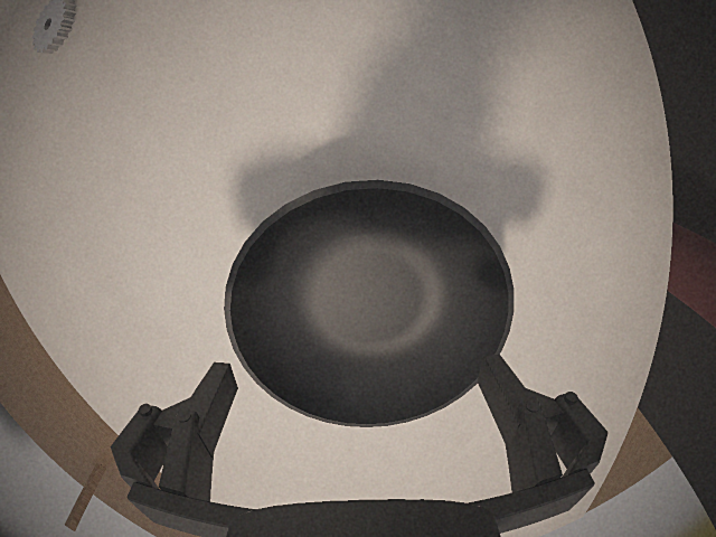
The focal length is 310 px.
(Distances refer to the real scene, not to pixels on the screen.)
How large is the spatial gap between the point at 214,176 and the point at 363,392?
0.140m

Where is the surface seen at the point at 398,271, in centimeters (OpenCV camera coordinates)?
(2.0, 0.1, 15.3)

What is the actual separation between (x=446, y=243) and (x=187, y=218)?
13.0cm

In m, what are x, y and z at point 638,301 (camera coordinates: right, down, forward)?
(0.213, 0.025, 0.169)

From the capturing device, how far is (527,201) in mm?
142

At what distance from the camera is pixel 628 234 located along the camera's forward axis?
148 mm

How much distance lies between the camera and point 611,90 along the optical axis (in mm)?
113

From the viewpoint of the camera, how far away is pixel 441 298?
0.158 m

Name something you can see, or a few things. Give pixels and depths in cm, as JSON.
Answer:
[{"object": "bowl", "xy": [368, 303], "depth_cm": 16.1}]

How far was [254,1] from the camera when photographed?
0.101m

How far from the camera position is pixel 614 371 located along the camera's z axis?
199 mm

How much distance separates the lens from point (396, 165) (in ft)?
0.446

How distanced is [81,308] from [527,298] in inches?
12.18

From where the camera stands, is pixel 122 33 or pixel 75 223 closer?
pixel 122 33

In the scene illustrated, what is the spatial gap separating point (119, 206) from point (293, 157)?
0.357 feet

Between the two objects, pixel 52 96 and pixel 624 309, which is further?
pixel 624 309

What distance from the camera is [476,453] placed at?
0.760 feet

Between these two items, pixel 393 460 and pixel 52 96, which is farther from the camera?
pixel 393 460
